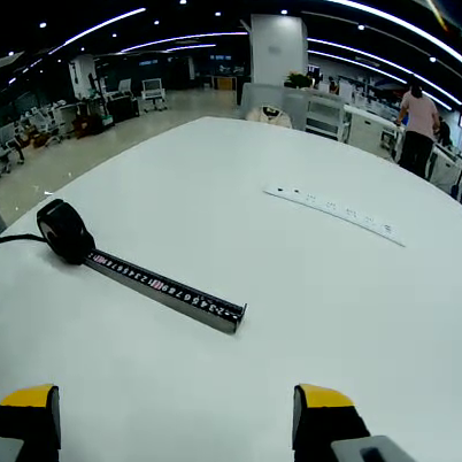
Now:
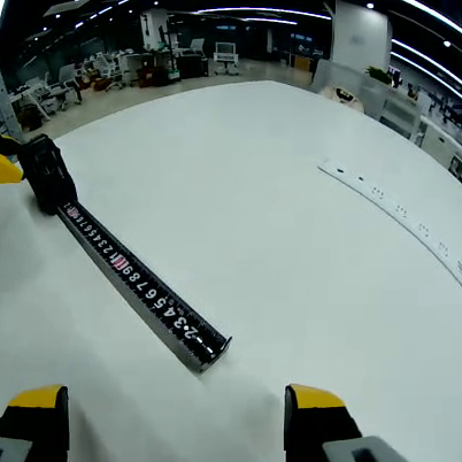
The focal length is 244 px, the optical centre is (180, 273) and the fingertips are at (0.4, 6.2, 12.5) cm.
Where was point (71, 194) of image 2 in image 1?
[91, 246]
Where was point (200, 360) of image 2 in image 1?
[233, 322]
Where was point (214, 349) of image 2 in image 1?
[237, 315]
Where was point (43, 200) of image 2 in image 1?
[67, 255]
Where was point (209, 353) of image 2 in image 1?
[235, 317]
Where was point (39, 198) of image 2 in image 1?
[62, 254]
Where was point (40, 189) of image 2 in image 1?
[63, 247]
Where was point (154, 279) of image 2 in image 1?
[186, 288]
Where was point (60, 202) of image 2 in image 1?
[84, 254]
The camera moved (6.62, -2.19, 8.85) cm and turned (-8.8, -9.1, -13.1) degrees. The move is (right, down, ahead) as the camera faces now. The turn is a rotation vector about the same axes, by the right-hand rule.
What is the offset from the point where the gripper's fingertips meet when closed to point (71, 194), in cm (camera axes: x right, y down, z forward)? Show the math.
In image 1: (91, 246)
Lens distortion: too large to triangulate
Estimated depth ≈ 24.1 cm
Right of the camera ≈ -12.0 cm
Down from the camera ≈ -8.8 cm
From the fingertips = (right, down, depth) − fingertips = (-12.0, -8.8, 24.1) − (0.4, 6.2, 12.5) = (-12.4, -15.0, 11.6) cm
Would closing now pinch that exact spot? no
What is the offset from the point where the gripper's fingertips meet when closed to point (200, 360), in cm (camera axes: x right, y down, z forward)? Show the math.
In image 1: (233, 322)
Lens distortion: small
Without the rotation = (233, 322) rotated by (8.8, 9.1, 13.1) degrees = (265, 301)
Parallax in x = 265 − 200 = 65 px
Pixels from centre = 265 − 180 = 85 px
Depth = (focal length × move right − pixels from centre × move ahead) ÷ parallax = (244 × 6.62 − 85 × 8.85) ÷ 65 = (1615.28 − 752.25) ÷ 65 = 863.03 ÷ 65 = 13.3 cm
Right of the camera ≈ 1.2 cm
Down from the camera ≈ 5.0 cm
From the fingertips = (right, down, depth) − fingertips = (1.2, 5.0, 13.3) − (0.4, 6.2, 12.5) = (0.8, -1.2, 0.8) cm
Would closing now pinch that exact spot? maybe
